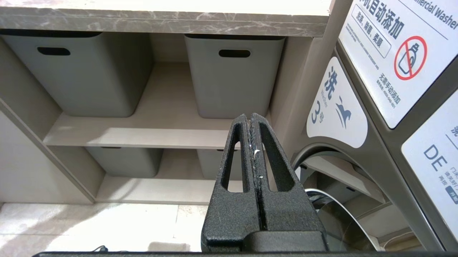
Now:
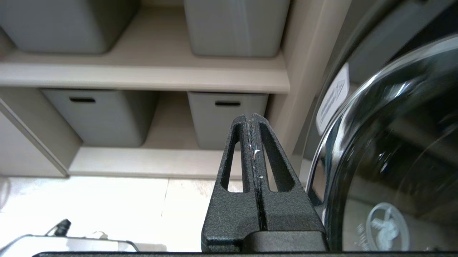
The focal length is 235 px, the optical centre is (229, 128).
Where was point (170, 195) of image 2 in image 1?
[180, 219]
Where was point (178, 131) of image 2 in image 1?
[185, 162]
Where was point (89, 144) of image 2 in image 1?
[111, 175]
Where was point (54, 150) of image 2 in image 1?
[86, 184]
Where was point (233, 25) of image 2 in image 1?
[230, 99]
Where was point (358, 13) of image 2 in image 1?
[304, 139]
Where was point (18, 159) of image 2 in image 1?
[57, 192]
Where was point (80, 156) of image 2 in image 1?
[104, 185]
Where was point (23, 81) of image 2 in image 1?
[71, 142]
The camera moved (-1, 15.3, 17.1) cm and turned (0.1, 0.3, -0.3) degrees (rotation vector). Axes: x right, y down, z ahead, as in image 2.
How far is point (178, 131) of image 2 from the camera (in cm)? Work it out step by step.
Match in image 1: (185, 162)
Lens distortion: small
Without the rotation = (185, 162) rotated by (-0.1, -0.3, 0.3) degrees = (184, 162)
Disparity in y = 162 - 131 = 31 px
Pixels from centre = 162 - 128 = 34 px
Depth = (focal length * move down - pixels from centre * move ahead) / disparity = (235 * 15.3 - 34 * 17.1) / 31 = (3595.5 - 581.4) / 31 = 3014.1 / 31 = 97.2 cm
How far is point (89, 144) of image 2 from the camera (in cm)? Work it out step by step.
Match in image 1: (111, 175)
Lens distortion: small
Without the rotation = (111, 175) rotated by (-0.1, -0.3, 0.3) degrees = (109, 175)
Disparity in y = 175 - 144 = 31 px
Pixels from centre = 175 - 128 = 47 px
Depth = (focal length * move down - pixels from centre * move ahead) / disparity = (235 * 15.3 - 47 * 17.1) / 31 = (3595.5 - 803.7) / 31 = 2791.8 / 31 = 90.1 cm
